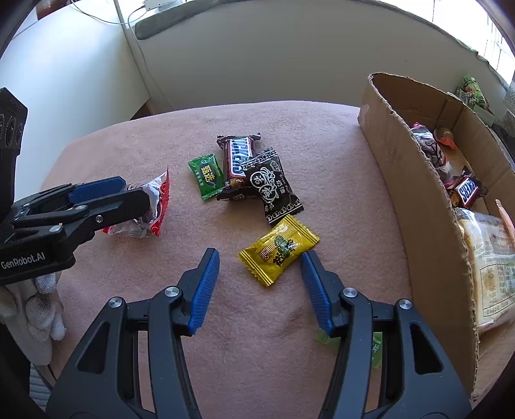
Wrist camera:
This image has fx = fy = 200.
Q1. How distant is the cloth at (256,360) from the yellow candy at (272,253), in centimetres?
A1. 6.8 centimetres

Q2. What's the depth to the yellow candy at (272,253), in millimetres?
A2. 117 millimetres

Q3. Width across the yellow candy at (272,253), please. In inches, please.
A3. 0.9 inches

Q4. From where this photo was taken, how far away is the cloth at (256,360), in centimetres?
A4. 9.0 centimetres

